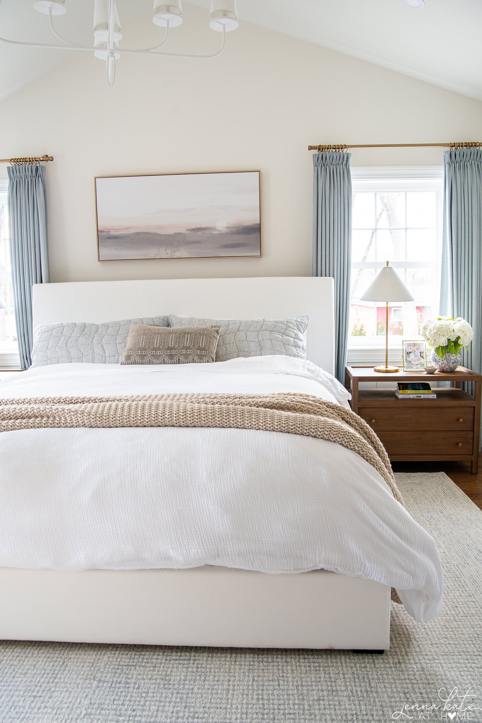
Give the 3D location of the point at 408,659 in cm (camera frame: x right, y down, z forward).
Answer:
(52, 92, 166)

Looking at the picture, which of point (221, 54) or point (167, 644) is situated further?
point (221, 54)

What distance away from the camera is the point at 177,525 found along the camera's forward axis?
1.53 metres

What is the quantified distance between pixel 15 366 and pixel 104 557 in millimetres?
2907

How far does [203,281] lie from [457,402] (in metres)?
1.86

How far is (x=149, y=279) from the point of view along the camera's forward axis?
3926 mm

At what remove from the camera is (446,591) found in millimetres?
2043

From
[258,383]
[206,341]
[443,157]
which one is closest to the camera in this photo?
[258,383]

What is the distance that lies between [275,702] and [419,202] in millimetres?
3454

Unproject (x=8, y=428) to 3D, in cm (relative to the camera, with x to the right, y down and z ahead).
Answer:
(-79, 23, 181)

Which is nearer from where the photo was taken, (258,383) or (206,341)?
(258,383)

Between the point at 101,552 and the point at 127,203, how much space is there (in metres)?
2.89

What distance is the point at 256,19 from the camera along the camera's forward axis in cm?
362

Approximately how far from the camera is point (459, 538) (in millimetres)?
2471

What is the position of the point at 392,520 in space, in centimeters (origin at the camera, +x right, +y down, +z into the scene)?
(45, 47, 157)

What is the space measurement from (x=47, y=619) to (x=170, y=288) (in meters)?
2.48

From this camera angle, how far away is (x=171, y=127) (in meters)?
3.80

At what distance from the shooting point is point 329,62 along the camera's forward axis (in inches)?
146

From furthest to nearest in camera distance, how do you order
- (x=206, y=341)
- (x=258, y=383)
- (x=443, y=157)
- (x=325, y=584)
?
(x=443, y=157)
(x=206, y=341)
(x=258, y=383)
(x=325, y=584)

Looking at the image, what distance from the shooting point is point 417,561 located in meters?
1.56

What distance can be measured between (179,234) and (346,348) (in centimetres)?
144

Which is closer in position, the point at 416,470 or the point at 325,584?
the point at 325,584

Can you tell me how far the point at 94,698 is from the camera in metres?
1.51
